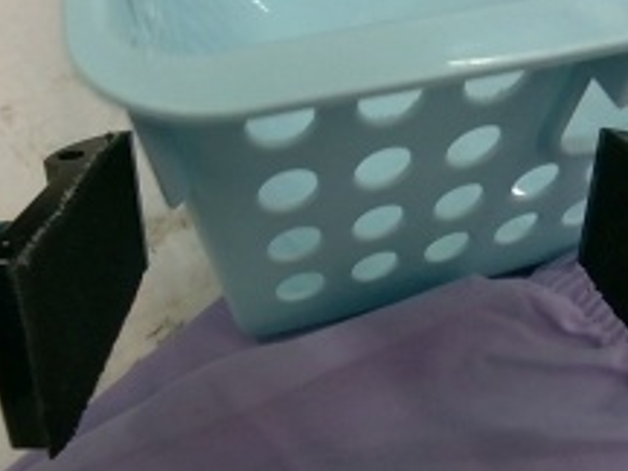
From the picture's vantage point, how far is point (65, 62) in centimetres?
20.5

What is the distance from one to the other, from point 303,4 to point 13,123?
102 mm

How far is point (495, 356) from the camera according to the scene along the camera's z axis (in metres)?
0.132

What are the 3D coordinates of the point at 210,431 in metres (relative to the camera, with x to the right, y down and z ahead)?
(-0.020, 0.037, 0.122)

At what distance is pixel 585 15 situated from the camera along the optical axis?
0.266 ft

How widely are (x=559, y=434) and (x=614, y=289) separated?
0.125 ft

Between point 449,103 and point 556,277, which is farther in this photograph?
point 556,277

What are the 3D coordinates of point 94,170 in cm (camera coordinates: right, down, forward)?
(-3.0, -0.9, 8.7)

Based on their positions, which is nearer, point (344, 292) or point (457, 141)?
point (457, 141)

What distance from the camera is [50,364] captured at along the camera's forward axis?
0.075 m

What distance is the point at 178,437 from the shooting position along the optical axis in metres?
0.120

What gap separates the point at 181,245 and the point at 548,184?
3.63 inches

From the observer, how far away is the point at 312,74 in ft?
0.235

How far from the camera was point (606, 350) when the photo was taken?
0.129 meters

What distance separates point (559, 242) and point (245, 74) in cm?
8.8

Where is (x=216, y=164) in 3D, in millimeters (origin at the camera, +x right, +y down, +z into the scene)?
(-13, -9, 82)

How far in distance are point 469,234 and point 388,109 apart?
4.0 cm

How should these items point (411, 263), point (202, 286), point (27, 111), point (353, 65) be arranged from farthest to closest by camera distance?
point (27, 111), point (202, 286), point (411, 263), point (353, 65)

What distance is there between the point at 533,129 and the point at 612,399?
0.214ft

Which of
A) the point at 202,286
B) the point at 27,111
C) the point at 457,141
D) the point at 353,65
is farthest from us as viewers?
the point at 27,111

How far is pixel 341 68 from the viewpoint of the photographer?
0.072 meters

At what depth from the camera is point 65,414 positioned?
0.259 feet
